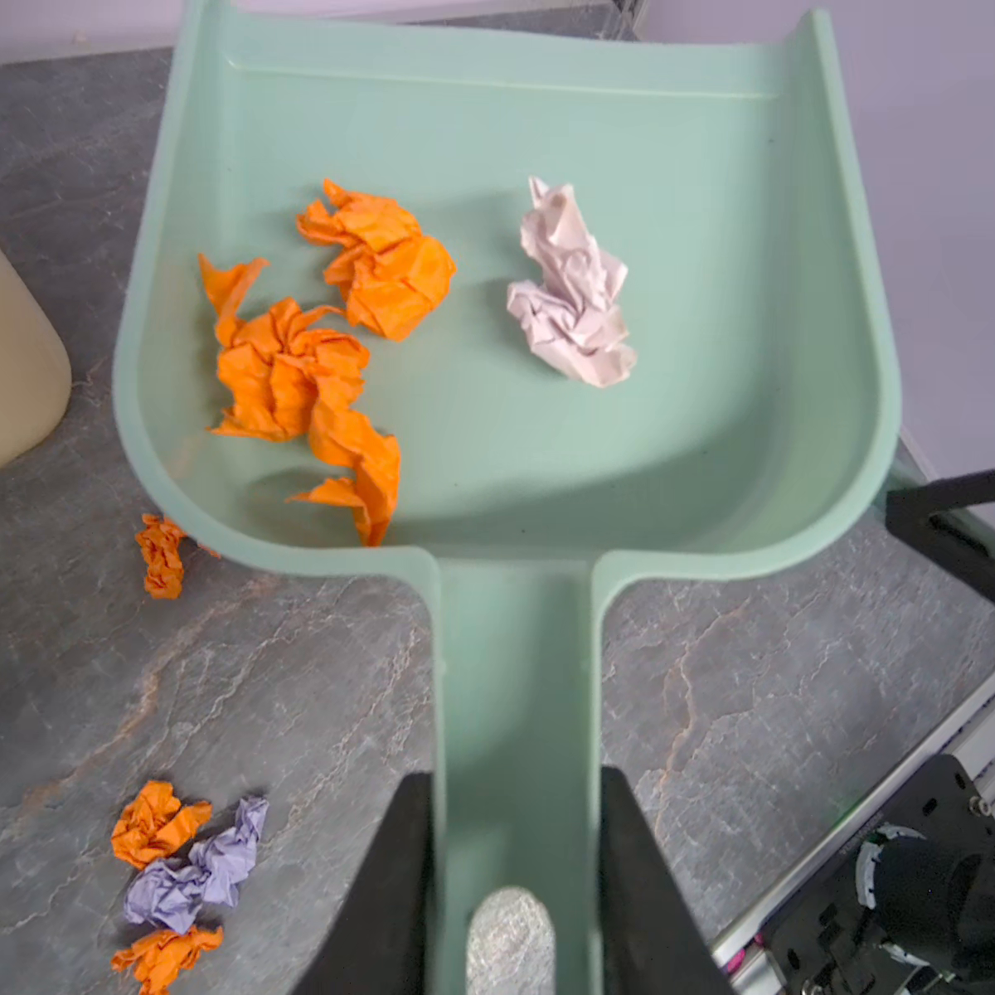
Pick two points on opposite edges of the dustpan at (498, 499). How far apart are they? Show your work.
Actual span ≈ 11.9 cm
Edges: (150, 492), (867, 507)
Span in pixels = √((867 - 150)² + (507 - 492)²) = 717 px
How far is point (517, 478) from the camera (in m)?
0.130
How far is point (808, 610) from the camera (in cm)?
42.3
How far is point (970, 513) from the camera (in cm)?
20.6
